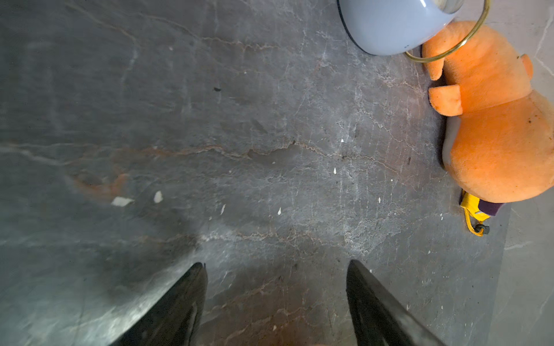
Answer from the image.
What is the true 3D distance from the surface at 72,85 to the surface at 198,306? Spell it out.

one hundred millimetres

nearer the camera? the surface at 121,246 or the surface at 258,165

the surface at 121,246

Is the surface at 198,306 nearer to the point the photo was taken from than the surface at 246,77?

yes

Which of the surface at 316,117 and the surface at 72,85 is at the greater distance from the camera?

the surface at 316,117

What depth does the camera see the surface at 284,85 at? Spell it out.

one hundred twenty-six millimetres

